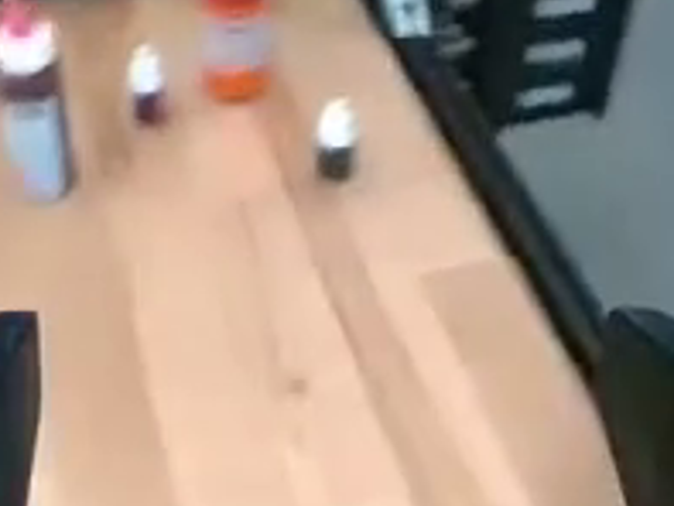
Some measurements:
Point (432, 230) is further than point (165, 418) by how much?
About 9.2 centimeters.
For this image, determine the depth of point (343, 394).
About 50.8 centimeters.
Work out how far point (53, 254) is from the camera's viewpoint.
About 55.9 centimeters.
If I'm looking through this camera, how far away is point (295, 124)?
About 64.2 centimeters.
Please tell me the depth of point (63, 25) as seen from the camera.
About 69.8 centimeters.
